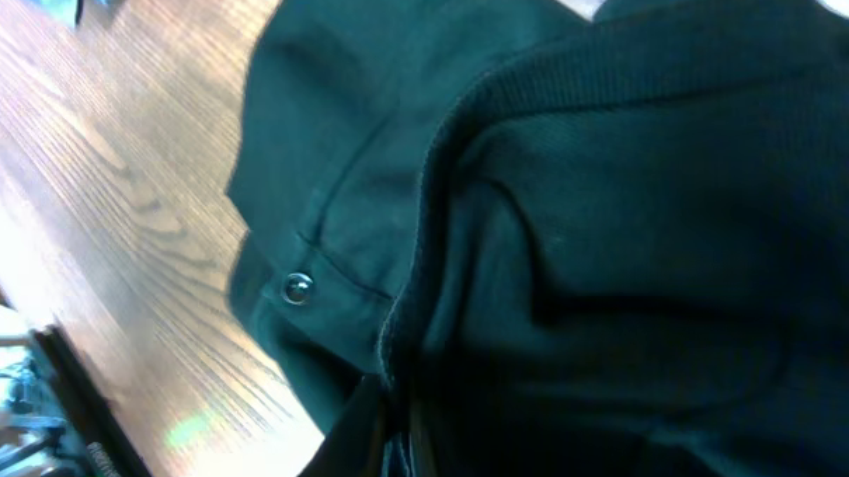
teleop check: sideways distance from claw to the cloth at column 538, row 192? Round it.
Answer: 4 centimeters to the right
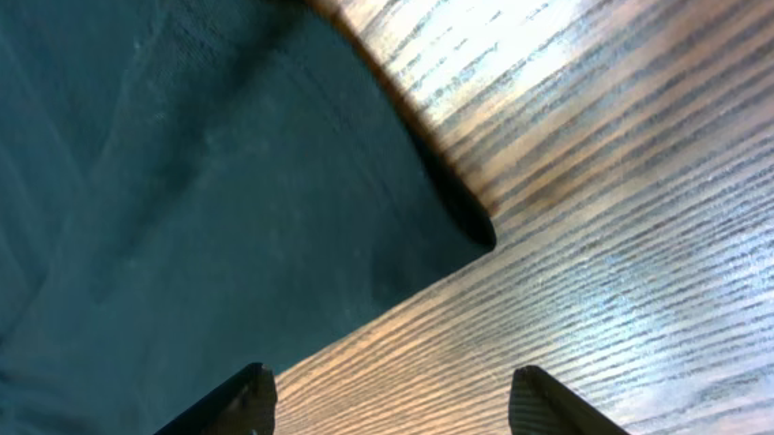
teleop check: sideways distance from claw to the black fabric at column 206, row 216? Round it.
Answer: 7 centimeters to the left
